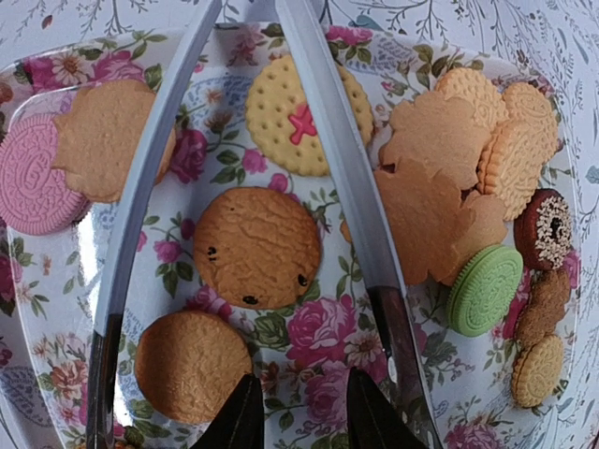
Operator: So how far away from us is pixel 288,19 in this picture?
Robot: 98 mm.
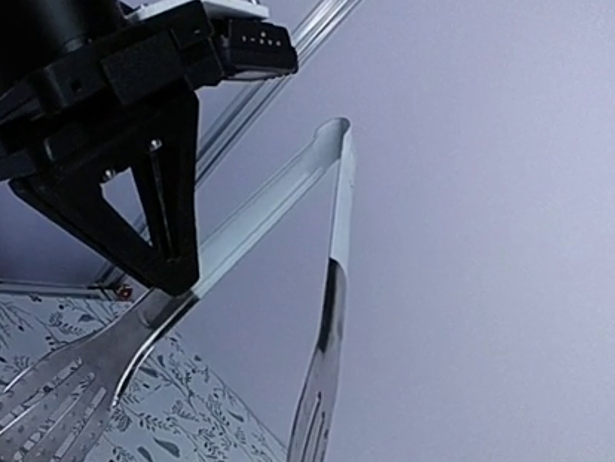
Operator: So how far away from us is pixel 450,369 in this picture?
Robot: 596 mm.
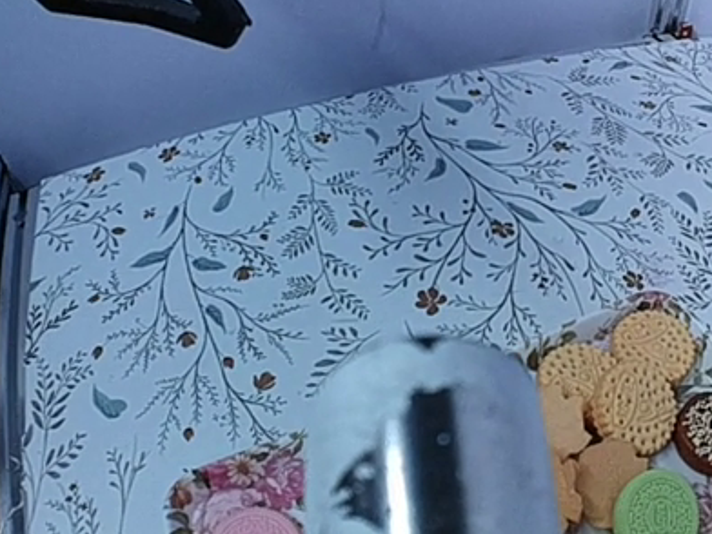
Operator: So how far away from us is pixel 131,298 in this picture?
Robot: 372 mm.
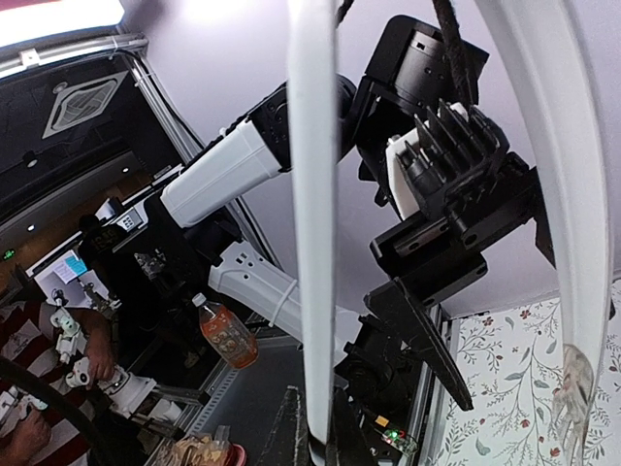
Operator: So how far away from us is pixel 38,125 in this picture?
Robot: 2927 mm.
